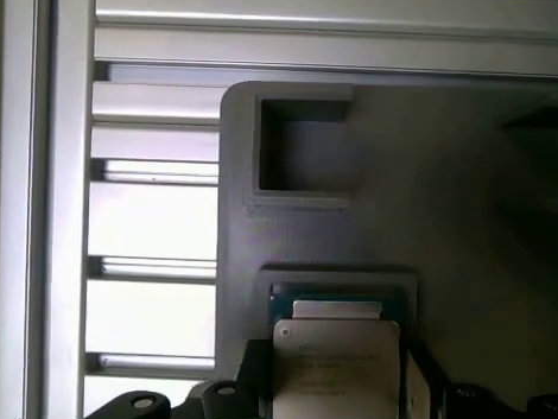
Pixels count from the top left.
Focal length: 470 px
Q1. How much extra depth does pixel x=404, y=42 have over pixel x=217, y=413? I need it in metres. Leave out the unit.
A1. 0.082

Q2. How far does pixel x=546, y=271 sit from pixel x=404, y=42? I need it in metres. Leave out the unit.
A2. 0.106

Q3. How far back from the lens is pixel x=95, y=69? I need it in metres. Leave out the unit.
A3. 0.192

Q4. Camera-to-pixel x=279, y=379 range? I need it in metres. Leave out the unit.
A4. 0.155

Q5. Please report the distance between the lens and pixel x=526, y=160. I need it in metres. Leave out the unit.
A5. 0.176

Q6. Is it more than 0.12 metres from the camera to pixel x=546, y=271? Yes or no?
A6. Yes.

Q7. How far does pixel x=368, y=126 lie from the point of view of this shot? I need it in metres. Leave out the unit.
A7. 0.179

